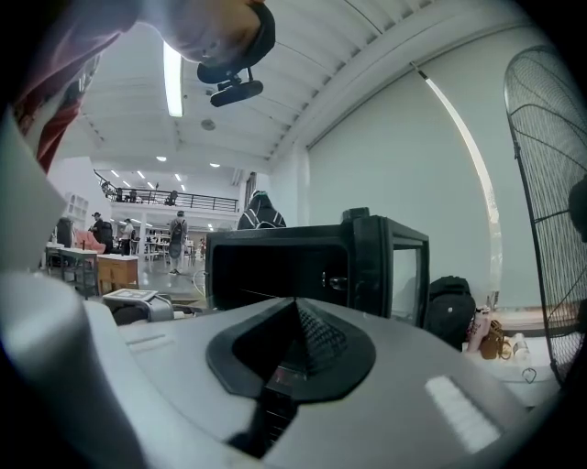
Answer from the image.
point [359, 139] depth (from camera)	124 cm
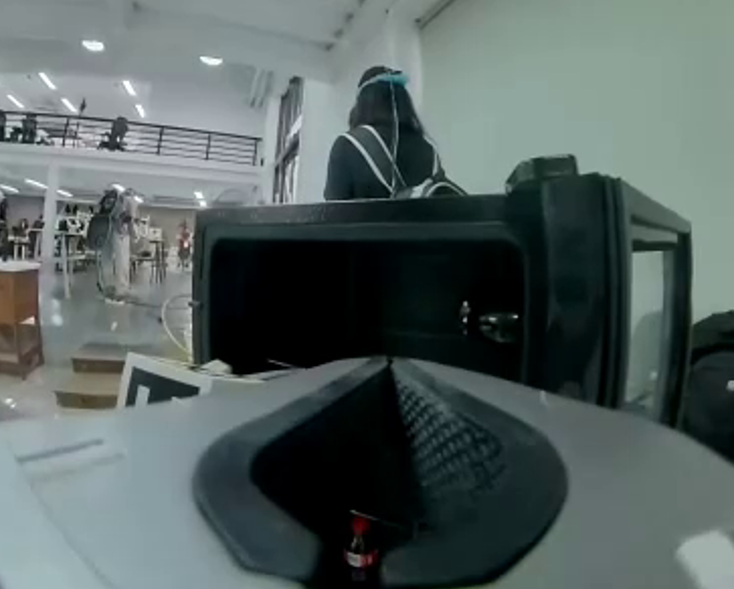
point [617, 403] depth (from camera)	14 cm
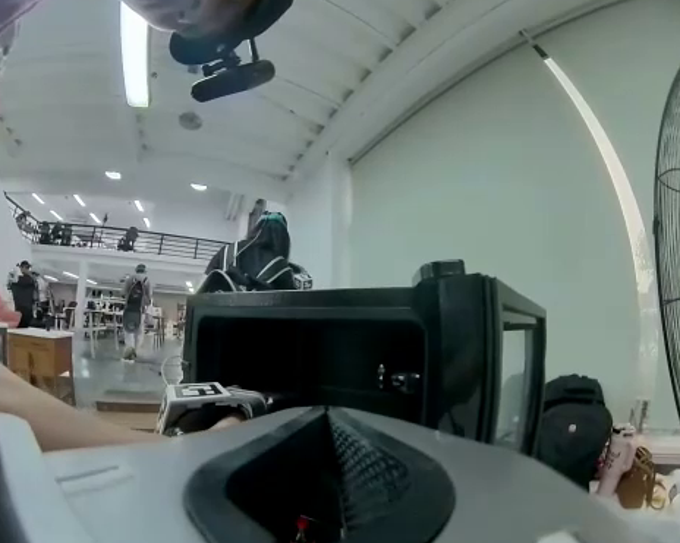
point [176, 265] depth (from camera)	620 cm
